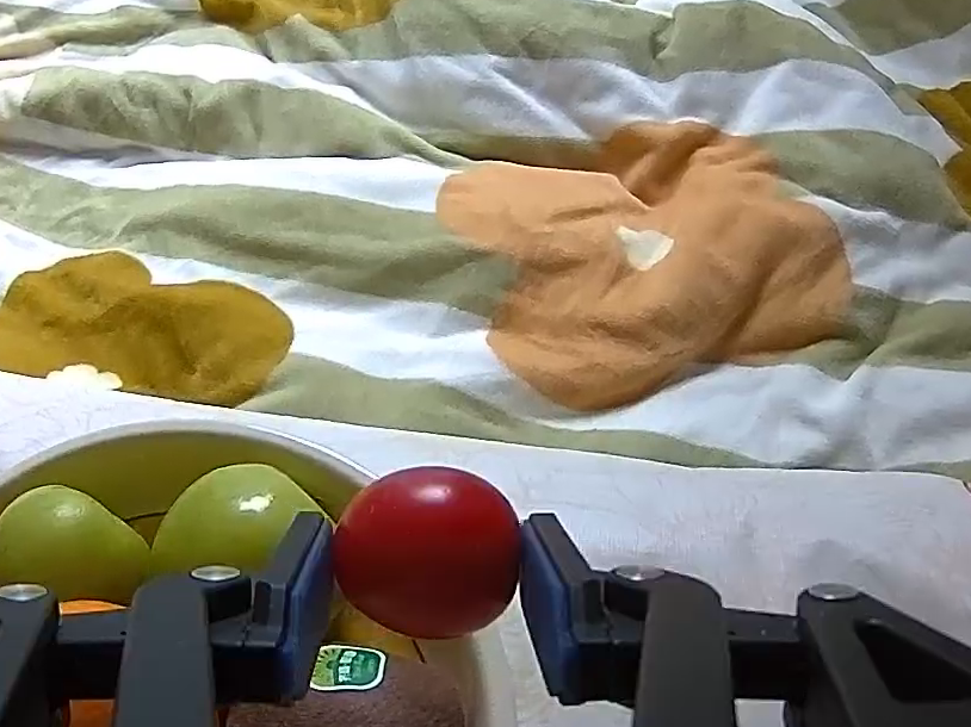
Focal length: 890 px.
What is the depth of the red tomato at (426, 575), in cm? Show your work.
Actual span ~ 2.7 cm
Opposite edges: (426, 467), (426, 638)
Span in the image = 638 - 467 = 171 px
Depth = focal length * actual span / span in the image = 890 * 2.7 / 171 = 14.1 cm
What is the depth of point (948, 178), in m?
0.591
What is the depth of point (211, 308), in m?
0.591
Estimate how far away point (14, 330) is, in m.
0.614
